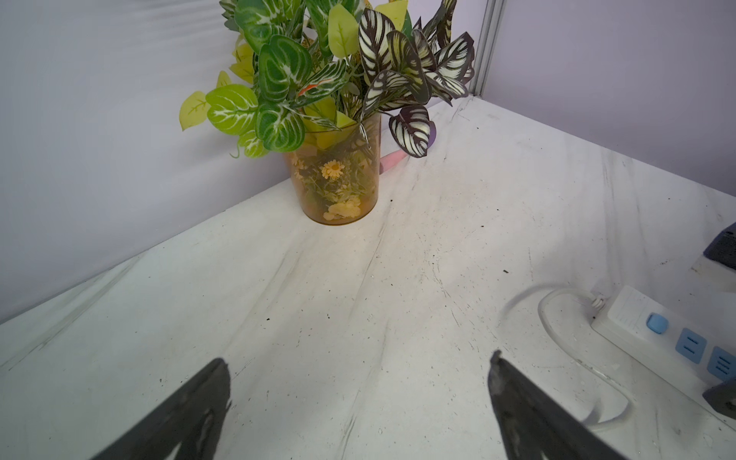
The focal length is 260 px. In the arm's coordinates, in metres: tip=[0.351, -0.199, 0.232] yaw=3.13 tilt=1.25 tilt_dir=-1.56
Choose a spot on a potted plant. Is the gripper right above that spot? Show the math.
Potted plant: at (335, 63)
Going straight down, the gripper lands at: (381, 451)
Error right in the picture ≈ -0.020 m
Error up in the picture ≈ 0.229 m
Picture right, in the arm's axes = (cos(yaw), sin(yaw)) = (cos(3.13), sin(3.13)) = (-1.000, 0.012)
Picture up, in the arm's axes = (-sin(yaw), cos(yaw)) = (-0.012, -1.000)
Move = error right × picture right + error up × picture up = -0.020 × (-1.000, 0.012) + 0.229 × (-0.012, -1.000) = (0.017, -0.229) m
Target = tip + move = (0.351, -0.199) + (0.017, -0.229) = (0.368, -0.428) m
Distance to move = √(0.017² + (-0.229)²) = 0.230 m
Lined up (within 0.02 m)? 0.230 ≥ 0.02, so no
